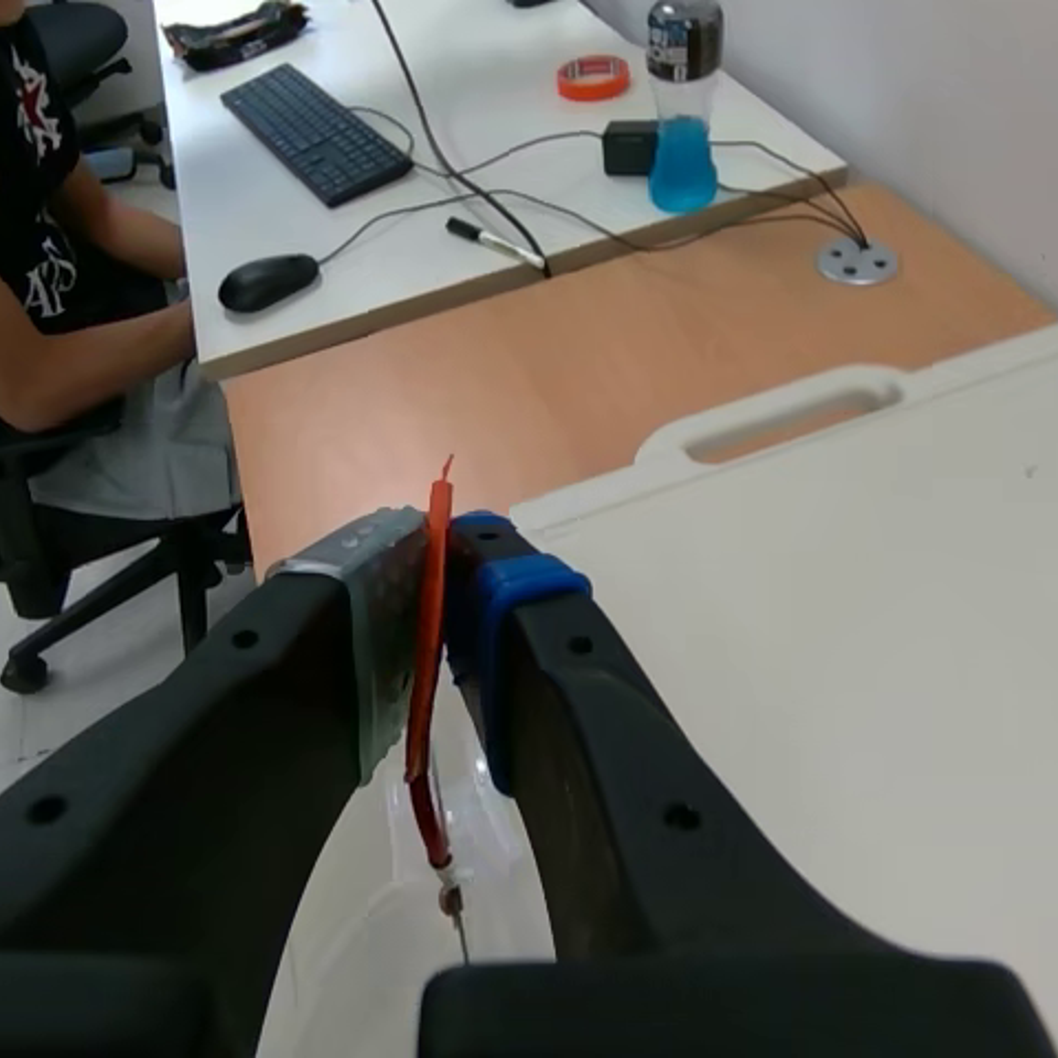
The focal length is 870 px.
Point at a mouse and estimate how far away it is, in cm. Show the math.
Location: (267, 281)
Opposite edges: (219, 298), (319, 264)
Size in pixels = √((319 - 219)² + (298 - 264)²) = 106 px
Physical size ≈ 10.5 cm
Distance = focal length × physical size / size in pixels = 870 × 10.5 / 106 = 86.2 cm
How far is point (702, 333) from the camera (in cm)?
76.4
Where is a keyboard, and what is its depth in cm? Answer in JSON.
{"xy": [325, 144], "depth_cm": 104.5}
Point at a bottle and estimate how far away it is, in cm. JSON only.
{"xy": [693, 42], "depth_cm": 75.0}
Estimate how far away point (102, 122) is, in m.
2.648
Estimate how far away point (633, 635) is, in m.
0.322
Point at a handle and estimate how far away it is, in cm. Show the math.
Location: (865, 386)
Opposite edges: (638, 462), (904, 374)
Size in pixels = √((904 - 638)² + (462 - 374)²) = 280 px
Physical size ≈ 13.1 cm
Distance = focal length × physical size / size in pixels = 870 × 13.1 / 280 = 40.7 cm
